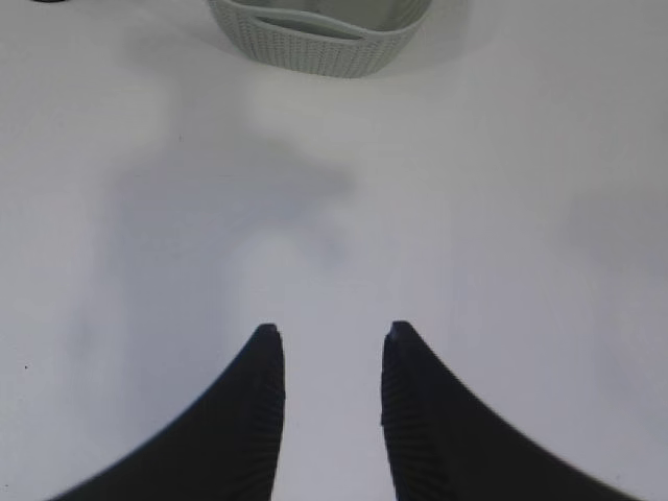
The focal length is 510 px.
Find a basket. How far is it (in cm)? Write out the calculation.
Pixel: (347, 39)
Edge pixels: (231, 39), (409, 39)
Span in pixels = 409 - 231 = 178 px
Actual span ≈ 12.3 cm
Distance = focal length · actual span / span in pixels = 510 · 12.3 / 178 = 35.2 cm
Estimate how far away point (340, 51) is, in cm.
33.9
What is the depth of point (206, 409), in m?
0.082
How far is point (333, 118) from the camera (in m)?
0.395
